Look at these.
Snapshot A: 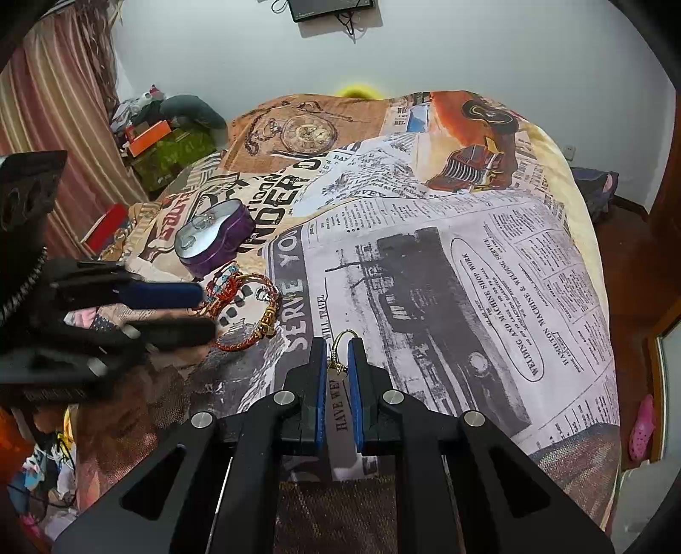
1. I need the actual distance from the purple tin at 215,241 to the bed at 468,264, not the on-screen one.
Roughly 23.5 centimeters in a straight line.
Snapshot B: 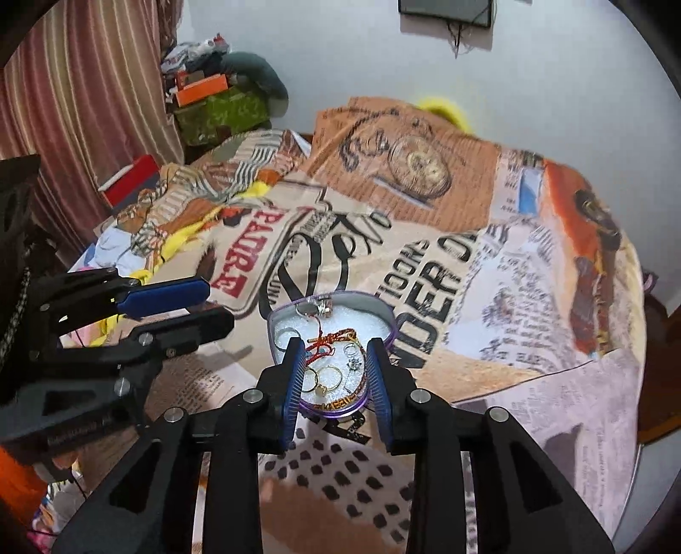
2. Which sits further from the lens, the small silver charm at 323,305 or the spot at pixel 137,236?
The spot at pixel 137,236 is deeper.
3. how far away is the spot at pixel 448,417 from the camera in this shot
I'd estimate 6.6 centimeters.
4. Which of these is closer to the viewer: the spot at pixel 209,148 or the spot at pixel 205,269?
The spot at pixel 205,269.
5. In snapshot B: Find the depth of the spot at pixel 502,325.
20.5 centimeters or so.
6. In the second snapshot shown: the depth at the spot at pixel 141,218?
I'd say 63.3 centimeters.
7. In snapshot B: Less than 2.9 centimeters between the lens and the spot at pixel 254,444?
Nope.
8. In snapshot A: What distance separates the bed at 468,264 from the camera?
Somewhere near 19.0 centimeters.
